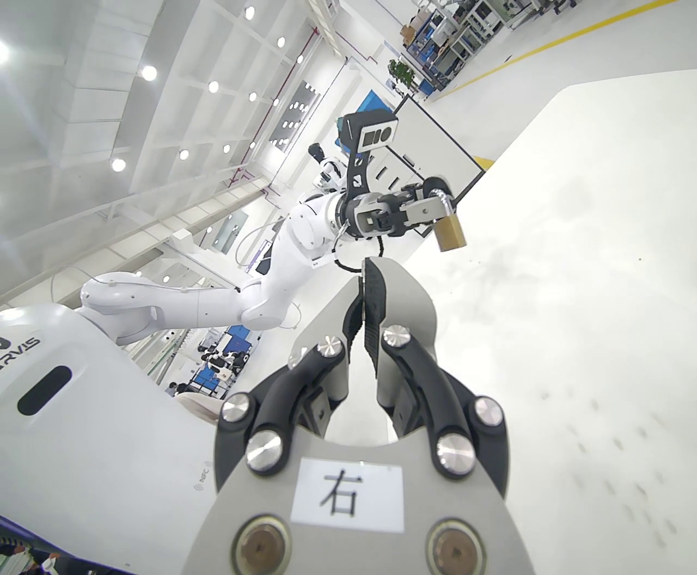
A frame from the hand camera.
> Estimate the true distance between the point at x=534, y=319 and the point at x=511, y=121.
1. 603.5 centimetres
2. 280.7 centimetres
2.
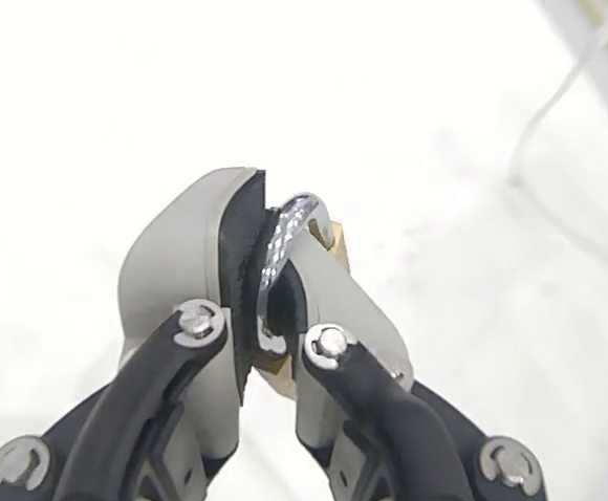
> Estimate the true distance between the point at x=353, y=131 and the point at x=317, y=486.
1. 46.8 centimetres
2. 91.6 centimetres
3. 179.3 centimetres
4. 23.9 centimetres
4.
